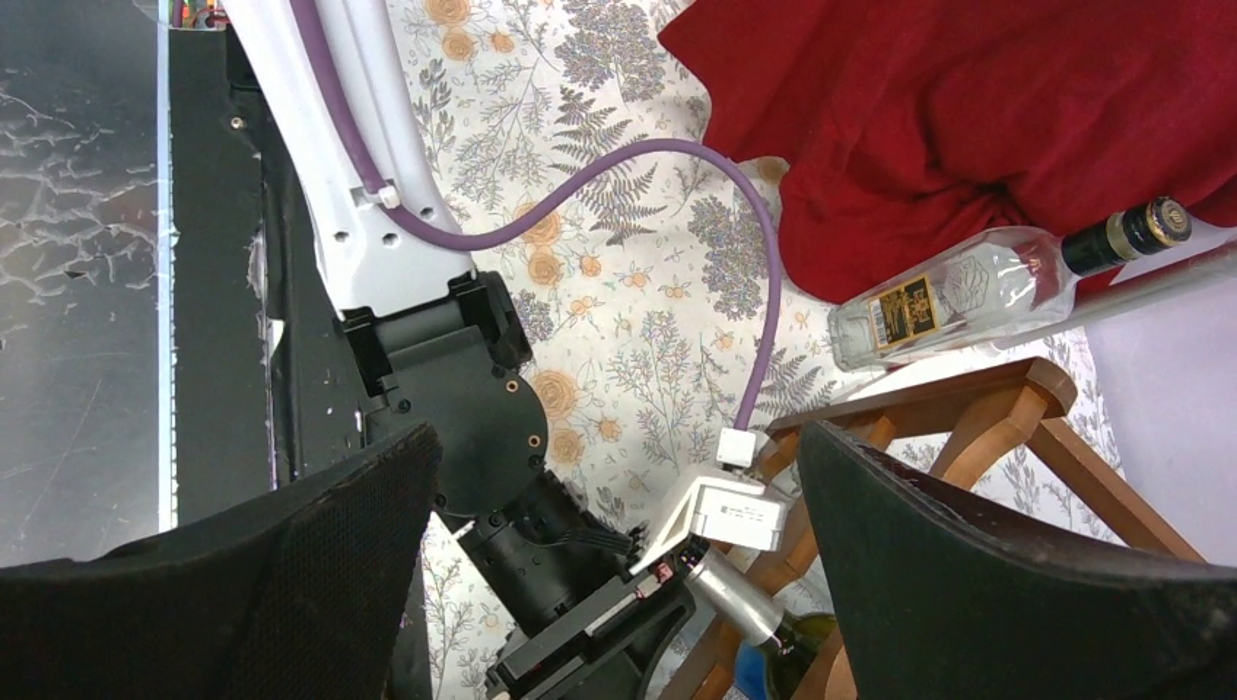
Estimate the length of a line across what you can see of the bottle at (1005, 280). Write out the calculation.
Actual size ≈ 27.5 cm
Edges: (829, 328), (1191, 231)
Size in pixels = sqrt((1191 - 829)^2 + (328 - 231)^2) = 375 px
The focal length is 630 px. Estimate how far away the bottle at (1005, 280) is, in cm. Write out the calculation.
Depth = focal length * actual size / size in pixels = 630 * 27.5 / 375 = 46.2 cm
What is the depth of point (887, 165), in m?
0.545
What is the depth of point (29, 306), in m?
0.421
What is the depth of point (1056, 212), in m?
0.581
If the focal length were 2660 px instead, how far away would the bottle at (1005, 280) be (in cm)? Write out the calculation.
Depth = focal length * actual size / size in pixels = 2660 * 27.5 / 375 = 195.1 cm
